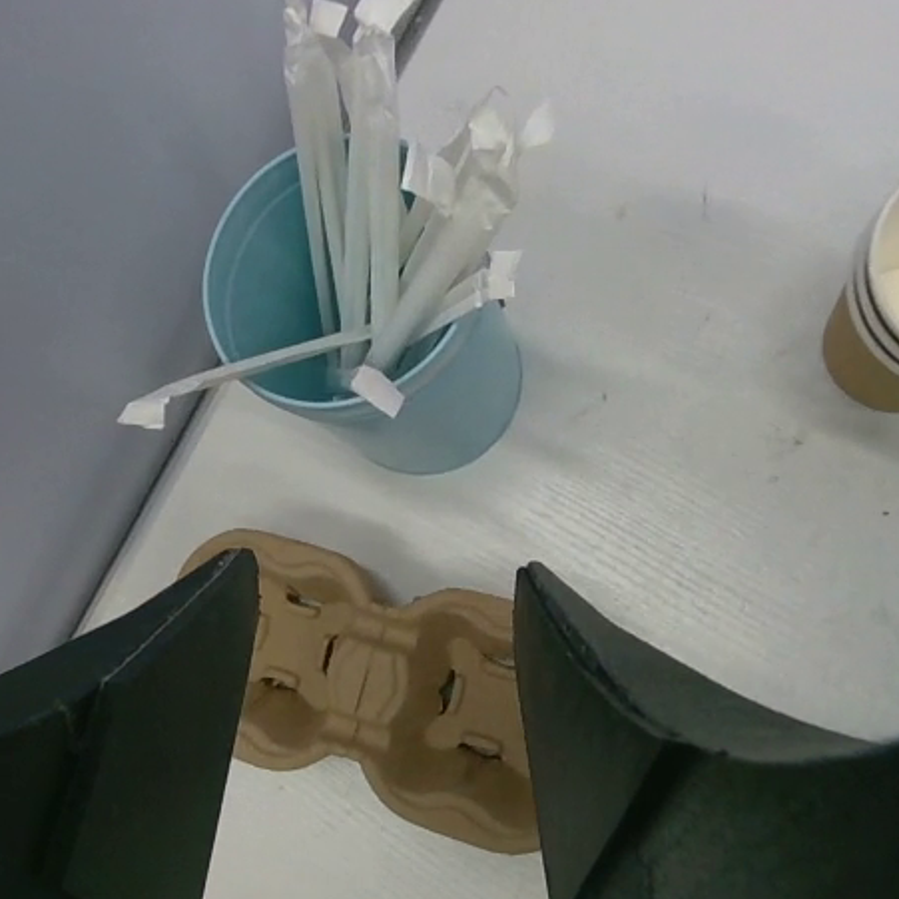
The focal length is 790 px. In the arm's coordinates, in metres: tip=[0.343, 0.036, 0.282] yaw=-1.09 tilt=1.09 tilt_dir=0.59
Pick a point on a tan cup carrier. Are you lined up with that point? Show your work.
Tan cup carrier: pixel (381, 684)
Going straight down, the gripper lands at: (496, 610)
Offset right in the image ≈ -0.052 m
Offset up in the image ≈ -0.034 m
Image right, in the arm's axes = (cos(yaw), sin(yaw)) = (cos(-1.09), sin(-1.09)) = (0.462, -0.887)
Image up, in the arm's axes = (-sin(yaw), cos(yaw)) = (0.887, 0.462)
Move = offset right × image right + offset up × image up = -0.052 × (0.462, -0.887) + (-0.034) × (0.887, 0.462) = (-0.054, 0.030) m
New position = tip + move = (0.343, 0.036) + (-0.054, 0.030) = (0.289, 0.066) m
Length of the move = √((-0.054)² + 0.030²) = 0.062 m
Lined up (within 0.02 m)? 0.062 ≥ 0.02, so no
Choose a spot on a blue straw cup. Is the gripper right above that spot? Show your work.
Blue straw cup: pixel (373, 335)
Going straight down, the gripper lands at: (496, 610)
Offset right in the image ≈ -0.039 m
Offset up in the image ≈ 0.103 m
Image right, in the arm's axes = (cos(yaw), sin(yaw)) = (cos(-1.09), sin(-1.09)) = (0.462, -0.887)
Image up, in the arm's axes = (-sin(yaw), cos(yaw)) = (0.887, 0.462)
Move = offset right × image right + offset up × image up = -0.039 × (0.462, -0.887) + 0.103 × (0.887, 0.462) = (0.073, 0.082) m
New position = tip + move = (0.343, 0.036) + (0.073, 0.082) = (0.416, 0.118) m
Length of the move = √(0.073² + 0.082²) = 0.110 m
Lined up (within 0.02 m)? 0.110 ≥ 0.02, so no
